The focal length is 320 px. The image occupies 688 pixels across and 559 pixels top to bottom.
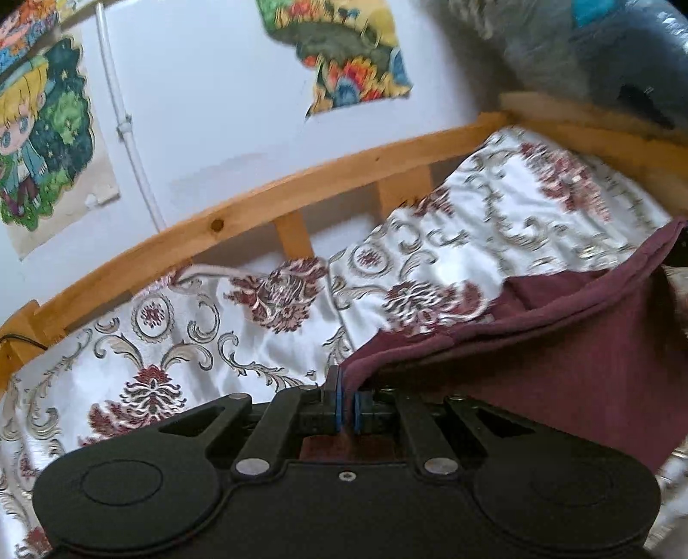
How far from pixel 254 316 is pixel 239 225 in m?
0.140

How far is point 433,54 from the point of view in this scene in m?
0.527

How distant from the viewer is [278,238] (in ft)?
1.679

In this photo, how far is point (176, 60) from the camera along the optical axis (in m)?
0.363

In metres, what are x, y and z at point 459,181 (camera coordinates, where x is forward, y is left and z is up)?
(0.498, -0.190, 0.195)

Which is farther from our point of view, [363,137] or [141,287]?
[363,137]

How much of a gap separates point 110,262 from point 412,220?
485 mm

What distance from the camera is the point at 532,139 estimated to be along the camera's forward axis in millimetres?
446

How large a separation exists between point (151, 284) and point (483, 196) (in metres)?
0.532

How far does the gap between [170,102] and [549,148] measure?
2.086 feet

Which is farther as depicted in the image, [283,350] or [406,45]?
[406,45]

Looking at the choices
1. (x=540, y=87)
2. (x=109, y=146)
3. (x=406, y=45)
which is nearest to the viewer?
(x=109, y=146)

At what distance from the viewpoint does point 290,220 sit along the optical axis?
492 millimetres

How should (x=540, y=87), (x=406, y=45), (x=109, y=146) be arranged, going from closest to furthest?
1. (x=109, y=146)
2. (x=540, y=87)
3. (x=406, y=45)

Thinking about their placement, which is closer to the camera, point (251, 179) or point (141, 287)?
point (141, 287)

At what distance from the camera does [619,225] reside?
1.189ft

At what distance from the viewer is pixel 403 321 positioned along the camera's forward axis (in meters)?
0.364

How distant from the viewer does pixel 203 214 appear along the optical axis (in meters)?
0.432

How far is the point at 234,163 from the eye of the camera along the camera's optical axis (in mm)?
479

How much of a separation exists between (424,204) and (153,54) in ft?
1.773

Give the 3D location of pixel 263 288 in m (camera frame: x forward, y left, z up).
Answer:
(0.465, 0.124, 0.011)

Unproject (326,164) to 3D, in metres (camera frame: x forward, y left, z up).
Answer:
(0.482, 0.034, 0.209)

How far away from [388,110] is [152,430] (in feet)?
2.087
